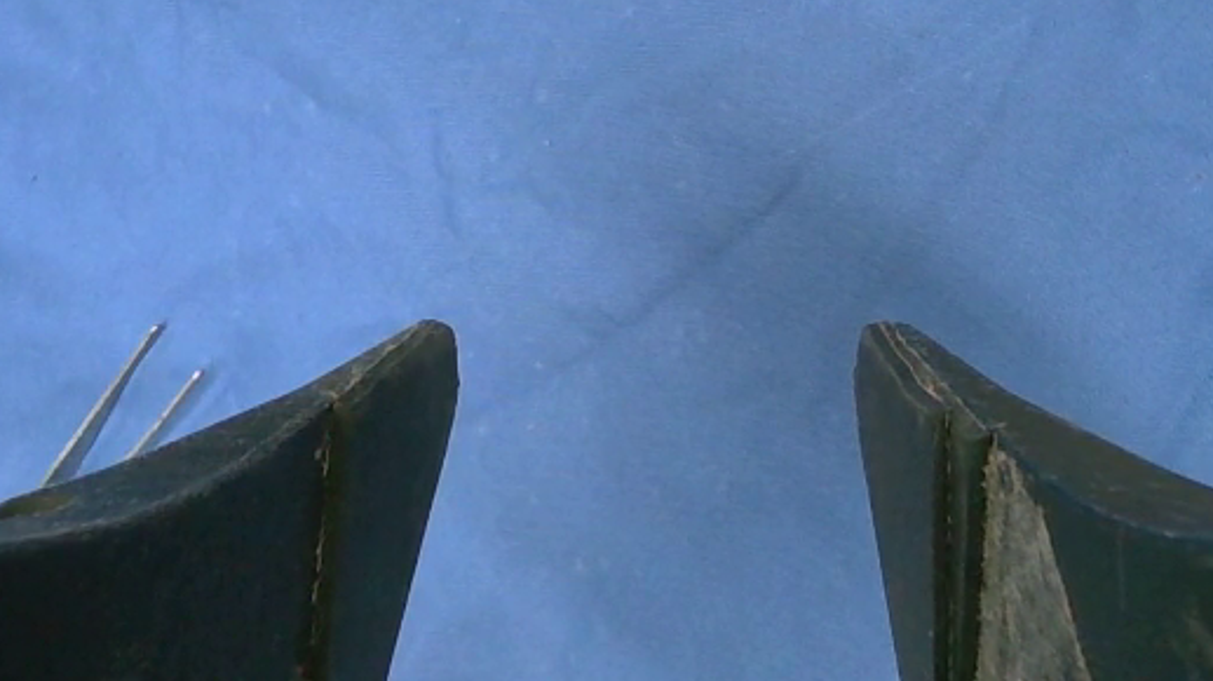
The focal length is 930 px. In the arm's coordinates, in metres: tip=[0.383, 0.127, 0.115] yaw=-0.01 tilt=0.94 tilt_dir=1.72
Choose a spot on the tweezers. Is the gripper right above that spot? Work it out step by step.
Tweezers: at (78, 447)
Where the gripper would land: (732, 315)
Gap right in the picture ≈ -0.195 m
Gap up in the picture ≈ -0.042 m
Picture right, in the arm's axes = (cos(yaw), sin(yaw)) = (cos(-0.01), sin(-0.01)) = (1.000, -0.010)
Picture up, in the arm's axes = (-sin(yaw), cos(yaw)) = (0.010, 1.000)
Move = gap right × picture right + gap up × picture up = -0.195 × (1.000, -0.010) + (-0.042) × (0.010, 1.000) = (-0.195, -0.040) m
Goal = tip + move = (0.383, 0.127) + (-0.195, -0.040) = (0.188, 0.087) m
Distance to move = √((-0.195)² + (-0.040)²) = 0.199 m
Lined up (within 0.02 m)? 0.199 ≥ 0.02, so no
